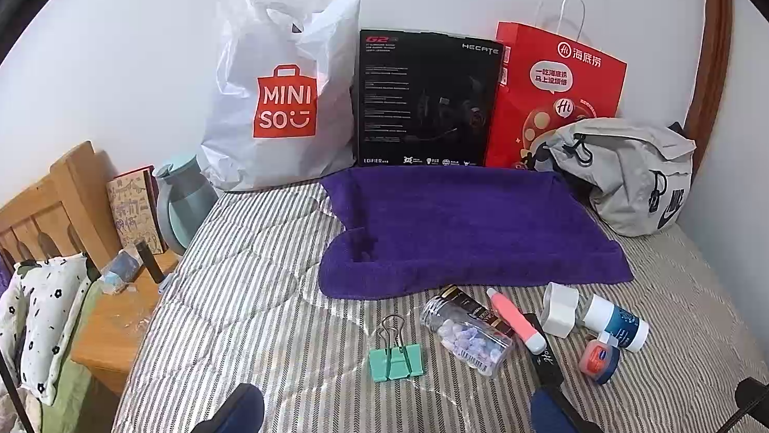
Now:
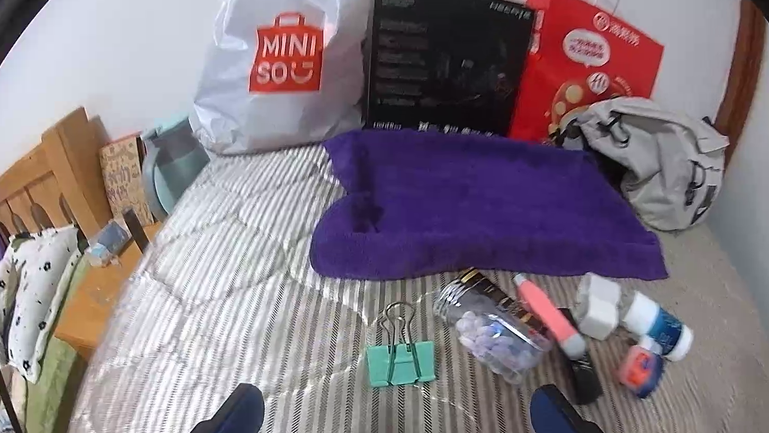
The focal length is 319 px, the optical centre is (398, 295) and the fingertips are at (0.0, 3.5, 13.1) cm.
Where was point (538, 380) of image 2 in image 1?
[509, 372]
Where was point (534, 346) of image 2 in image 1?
[502, 345]
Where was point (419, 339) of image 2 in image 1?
[409, 343]
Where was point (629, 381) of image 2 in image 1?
[589, 370]
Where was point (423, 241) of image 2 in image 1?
[412, 265]
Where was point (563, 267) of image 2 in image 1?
[532, 278]
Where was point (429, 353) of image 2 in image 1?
[417, 353]
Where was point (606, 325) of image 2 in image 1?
[567, 325]
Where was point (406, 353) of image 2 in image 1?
[400, 354]
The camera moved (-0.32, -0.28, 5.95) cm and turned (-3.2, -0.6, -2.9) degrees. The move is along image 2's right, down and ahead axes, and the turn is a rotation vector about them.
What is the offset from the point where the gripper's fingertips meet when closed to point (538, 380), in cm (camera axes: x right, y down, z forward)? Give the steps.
Same point in image 1: (509, 372)
Lens distortion: too large to triangulate
Estimated depth ~ 20.1 cm
Right of the camera ~ 9.7 cm
Down from the camera ~ 5.9 cm
Offset = (right, down, depth) - fingertips = (9.7, 5.9, 20.1) - (0.0, 3.5, 13.1) = (9.7, 2.4, 7.0) cm
Would closing now pinch that exact spot? no
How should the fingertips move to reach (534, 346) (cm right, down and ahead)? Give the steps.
Same point in image 1: (502, 345)
Lens distortion: too large to triangulate
Estimated depth ~ 18.7 cm
Right of the camera ~ 8.6 cm
Down from the camera ~ 3.2 cm
Offset = (right, down, depth) - fingertips = (8.6, 3.2, 18.7) - (0.0, 3.5, 13.1) = (8.6, -0.3, 5.6) cm
Would closing now pinch that exact spot? no
